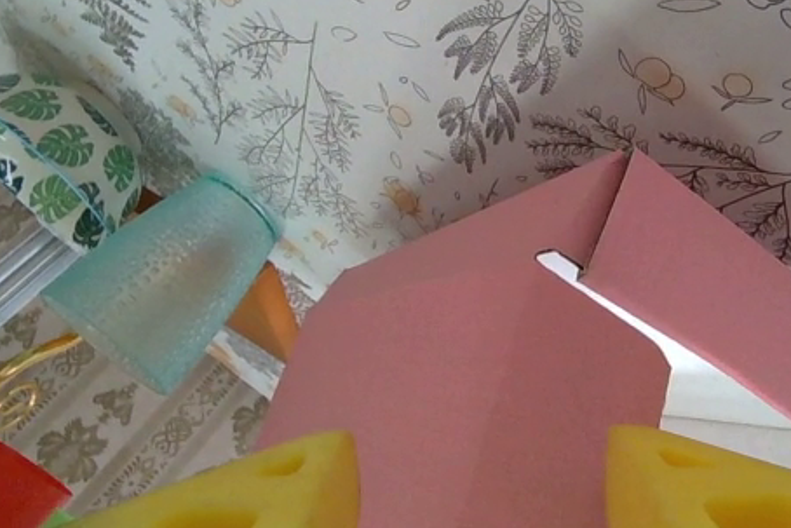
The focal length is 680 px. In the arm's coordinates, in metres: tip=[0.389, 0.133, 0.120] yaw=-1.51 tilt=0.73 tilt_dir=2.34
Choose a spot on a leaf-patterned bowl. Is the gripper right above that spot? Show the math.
Leaf-patterned bowl: pixel (47, 135)
Spot straight below the gripper: (617, 247)
Offset right in the image ≈ -0.285 m
Offset up in the image ≈ -0.134 m (as if seen from straight overhead; perspective puts the point's pixel above the landing spot)
Image right, in the arm's axes = (cos(yaw), sin(yaw)) = (cos(-1.51), sin(-1.51)) = (0.061, -0.998)
Image up, in the arm's axes = (-sin(yaw), cos(yaw)) = (0.998, 0.061)
Move = offset right × image right + offset up × image up = -0.285 × (0.061, -0.998) + (-0.134) × (0.998, 0.061) = (-0.151, 0.276) m
Target = tip + move = (0.389, 0.133) + (-0.151, 0.276) = (0.238, 0.409) m
Length of the move = √((-0.151)² + 0.276²) = 0.315 m
Lined up (within 0.02 m)? 0.315 ≥ 0.02, so no
